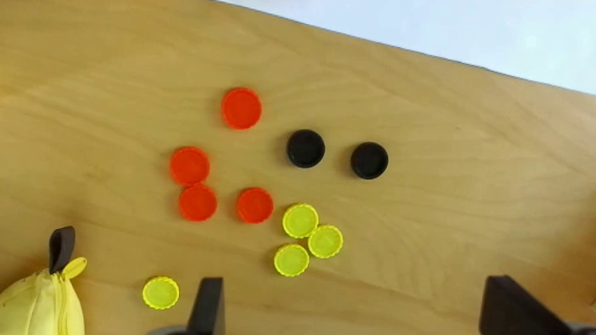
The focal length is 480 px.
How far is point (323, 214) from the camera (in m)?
0.427
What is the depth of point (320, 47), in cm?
36.3
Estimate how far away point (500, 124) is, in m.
0.408
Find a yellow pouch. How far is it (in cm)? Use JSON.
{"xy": [27, 331], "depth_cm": 39.3}
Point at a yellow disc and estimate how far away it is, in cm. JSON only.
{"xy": [302, 216], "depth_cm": 42.0}
